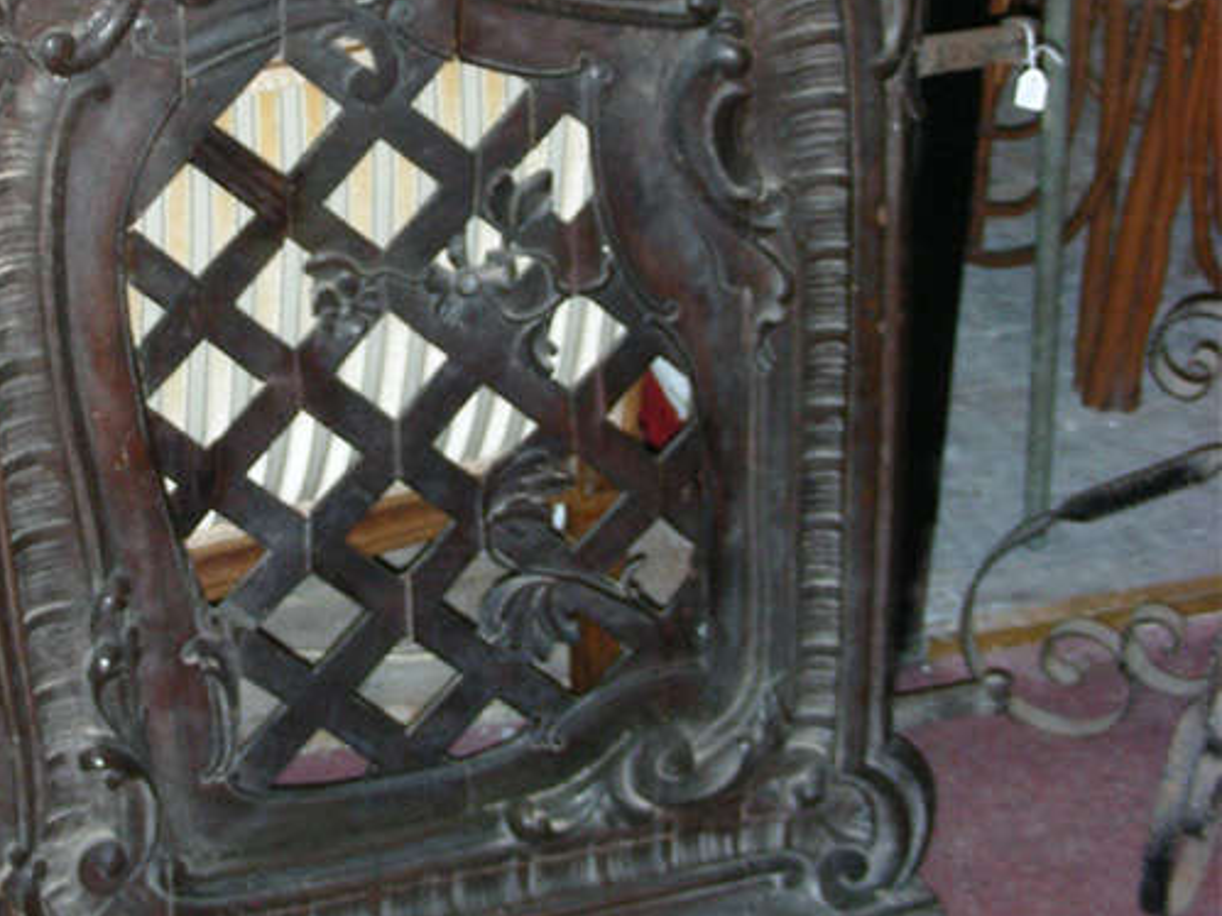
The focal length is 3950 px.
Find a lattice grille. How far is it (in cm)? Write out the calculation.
Position in the image: (407, 407)
Opposite edges: (334, 47), (466, 753)
Span in the image = sqrt((466 - 334)^2 + (753 - 47)^2) = 718 px
True span: about 47.0 cm
Distance from the camera = focal length * true span / span in the image = 3950 * 47.0 / 718 = 258.6 cm
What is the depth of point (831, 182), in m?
2.553
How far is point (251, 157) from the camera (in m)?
2.462
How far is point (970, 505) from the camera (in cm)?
344.3
